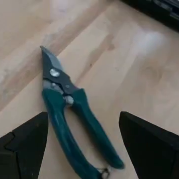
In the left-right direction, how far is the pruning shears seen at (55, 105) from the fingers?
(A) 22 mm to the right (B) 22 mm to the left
B
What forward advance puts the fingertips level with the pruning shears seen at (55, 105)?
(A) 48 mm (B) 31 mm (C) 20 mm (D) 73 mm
A
